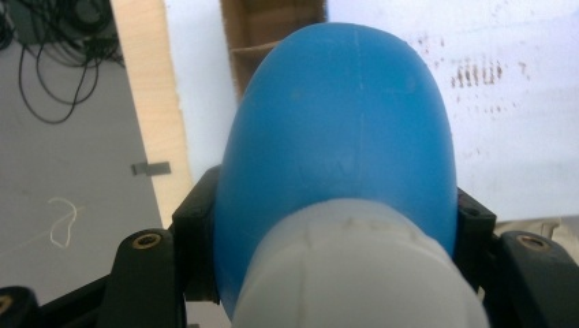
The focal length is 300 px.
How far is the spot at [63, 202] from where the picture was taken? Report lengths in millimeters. 1256 millimeters.
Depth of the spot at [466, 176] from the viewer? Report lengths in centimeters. 47.3 centimeters.
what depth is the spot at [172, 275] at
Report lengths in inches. 2.4 inches.
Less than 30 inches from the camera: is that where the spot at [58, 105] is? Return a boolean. False
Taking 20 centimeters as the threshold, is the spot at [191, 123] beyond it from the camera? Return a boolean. True
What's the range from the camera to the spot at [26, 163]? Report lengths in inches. 48.3 inches.
